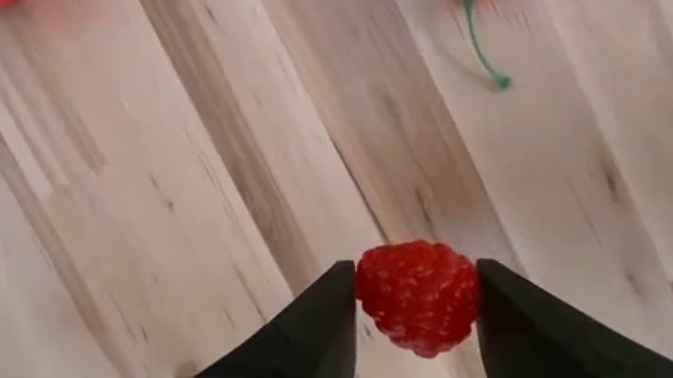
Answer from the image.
### Depth-wise, how much farther is the surface at (x=466, y=46) than the raspberry seen at (x=418, y=297) in millimeters?
The surface at (x=466, y=46) sits 68 mm further back.

### Camera distance of the surface at (x=421, y=309) in millimeters?
That's 94 mm.

### I need the depth offset of the surface at (x=142, y=53) relative to the surface at (x=307, y=366), please. Answer in millimeters.
The surface at (x=142, y=53) sits 134 mm further back.

### Please report the distance between the lens and the surface at (x=362, y=353). Answer in millimeters.
192 mm, roughly.

### Compute the depth of the surface at (x=437, y=147) in camera coordinates. Answer in millimeters.
Approximately 171 mm.

